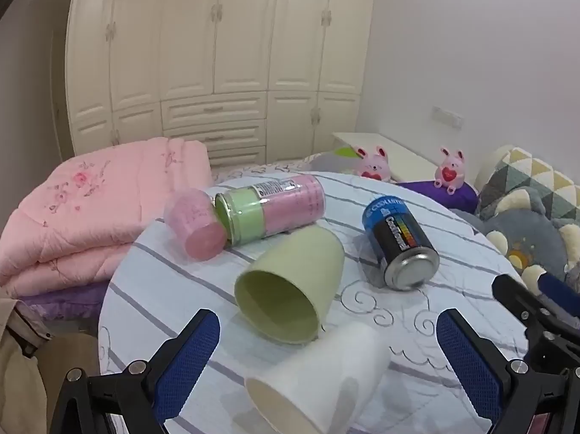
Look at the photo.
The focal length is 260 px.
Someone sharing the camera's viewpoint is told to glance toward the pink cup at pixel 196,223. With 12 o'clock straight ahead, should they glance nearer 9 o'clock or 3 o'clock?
9 o'clock

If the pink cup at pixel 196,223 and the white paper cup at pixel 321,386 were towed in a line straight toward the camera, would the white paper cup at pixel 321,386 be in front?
yes

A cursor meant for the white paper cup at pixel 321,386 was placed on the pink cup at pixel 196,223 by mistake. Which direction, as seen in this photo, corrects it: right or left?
right

